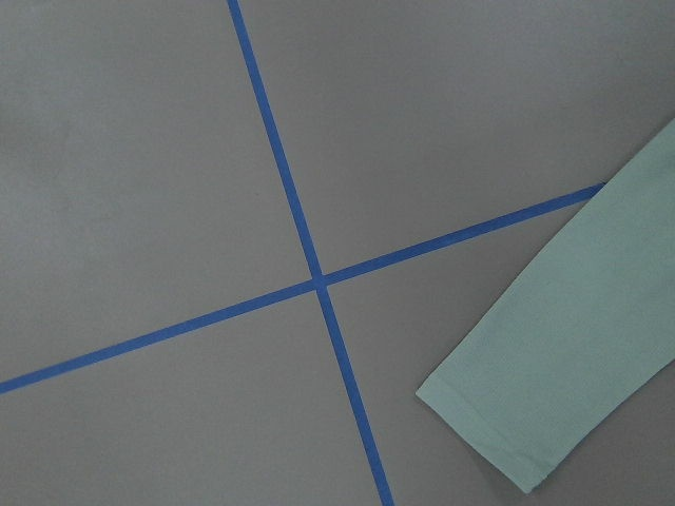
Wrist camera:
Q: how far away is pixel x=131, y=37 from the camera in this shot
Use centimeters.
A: 49.1 cm
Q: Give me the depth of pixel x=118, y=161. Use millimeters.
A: 474 mm
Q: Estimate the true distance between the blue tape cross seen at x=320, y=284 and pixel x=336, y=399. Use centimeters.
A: 10.1 cm
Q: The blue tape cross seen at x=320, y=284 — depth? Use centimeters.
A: 44.0 cm
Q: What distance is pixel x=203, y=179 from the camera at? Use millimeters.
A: 464 mm
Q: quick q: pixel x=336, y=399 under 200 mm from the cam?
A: no
